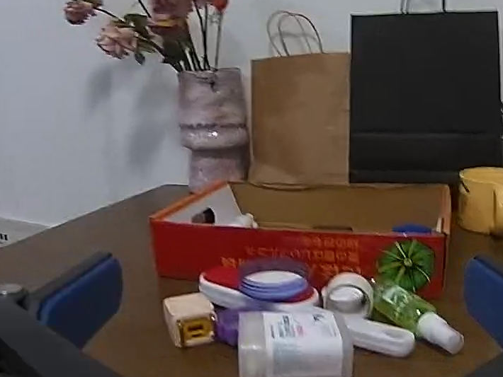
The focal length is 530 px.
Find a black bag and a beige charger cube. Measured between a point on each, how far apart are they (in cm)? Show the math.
Black bag: at (425, 97), depth ≈ 84.9 cm
Beige charger cube: at (189, 320), depth ≈ 43.2 cm
Difference across the image ≈ 37.6 cm
Depth difference = 84.9 - 43.2 = 41.7 cm
Total distance = √(difference across the image² + depth difference²) = √(37.6² + 41.7²) = 56.1 cm
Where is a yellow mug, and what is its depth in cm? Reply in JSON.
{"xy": [489, 200], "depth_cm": 69.9}
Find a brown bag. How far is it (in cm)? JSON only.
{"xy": [300, 119], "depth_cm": 97.4}
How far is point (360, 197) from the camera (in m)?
0.75
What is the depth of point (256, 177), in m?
1.02
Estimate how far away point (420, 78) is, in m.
0.85
